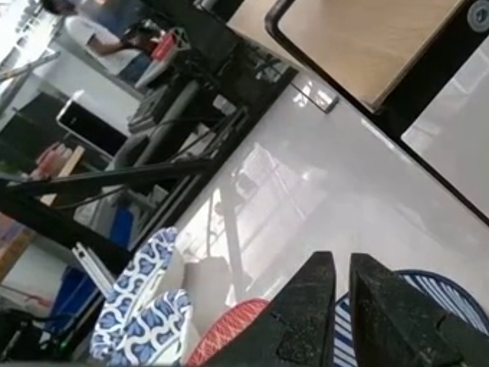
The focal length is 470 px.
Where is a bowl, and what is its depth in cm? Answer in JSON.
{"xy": [151, 277], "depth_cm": 58.6}
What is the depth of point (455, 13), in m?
0.112
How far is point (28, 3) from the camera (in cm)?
338.3
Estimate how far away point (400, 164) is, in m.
0.361
